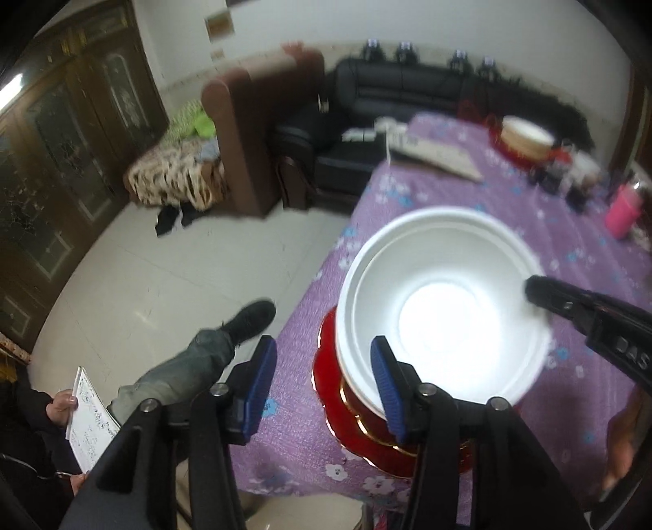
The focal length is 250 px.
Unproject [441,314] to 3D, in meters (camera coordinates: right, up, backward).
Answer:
(0.089, -0.029, -0.174)

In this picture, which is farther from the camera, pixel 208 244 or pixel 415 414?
pixel 208 244

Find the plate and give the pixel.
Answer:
(326, 359)

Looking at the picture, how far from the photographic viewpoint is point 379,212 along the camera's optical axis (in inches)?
13.62

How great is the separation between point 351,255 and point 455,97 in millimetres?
1386

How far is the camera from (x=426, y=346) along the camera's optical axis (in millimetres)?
167

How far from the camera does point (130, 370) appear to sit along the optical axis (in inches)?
38.95

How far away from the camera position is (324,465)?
17.0 centimetres

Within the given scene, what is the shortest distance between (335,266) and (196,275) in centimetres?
125.3

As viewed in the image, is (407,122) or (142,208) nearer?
(407,122)

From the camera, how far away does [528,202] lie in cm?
35.1

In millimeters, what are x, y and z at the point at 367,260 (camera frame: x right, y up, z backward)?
(30, 10, -172)

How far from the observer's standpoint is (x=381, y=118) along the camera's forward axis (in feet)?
4.008

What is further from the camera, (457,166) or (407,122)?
(407,122)

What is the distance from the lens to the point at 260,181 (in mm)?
1301

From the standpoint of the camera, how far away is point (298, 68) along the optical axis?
1110 mm

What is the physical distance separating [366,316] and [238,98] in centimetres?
115.9

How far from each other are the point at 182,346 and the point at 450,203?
123.3cm
